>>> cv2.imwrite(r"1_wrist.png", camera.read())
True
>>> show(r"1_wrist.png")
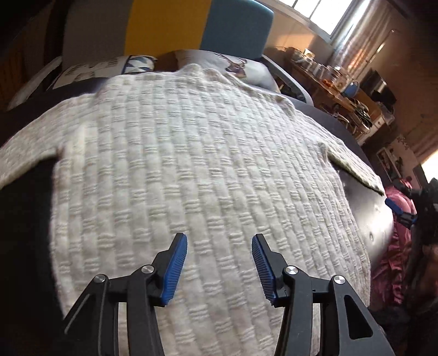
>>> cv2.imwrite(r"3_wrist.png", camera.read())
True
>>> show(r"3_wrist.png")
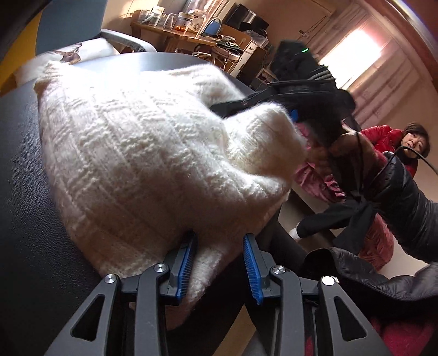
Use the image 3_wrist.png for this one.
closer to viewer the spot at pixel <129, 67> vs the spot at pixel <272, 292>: the spot at pixel <272, 292>
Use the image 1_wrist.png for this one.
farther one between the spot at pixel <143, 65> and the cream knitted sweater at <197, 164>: the spot at pixel <143, 65>
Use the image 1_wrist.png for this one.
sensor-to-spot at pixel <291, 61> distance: 0.937 m
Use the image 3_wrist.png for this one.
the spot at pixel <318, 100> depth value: 0.141 m
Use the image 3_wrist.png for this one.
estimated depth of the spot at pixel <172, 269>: 0.077 m
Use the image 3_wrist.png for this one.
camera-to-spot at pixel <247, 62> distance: 1.902 m
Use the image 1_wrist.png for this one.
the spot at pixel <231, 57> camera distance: 0.625 m
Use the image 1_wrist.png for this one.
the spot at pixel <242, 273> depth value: 0.148 m
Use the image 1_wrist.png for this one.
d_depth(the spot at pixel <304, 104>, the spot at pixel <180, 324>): 0.370 m
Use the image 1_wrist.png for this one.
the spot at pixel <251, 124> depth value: 0.270 m
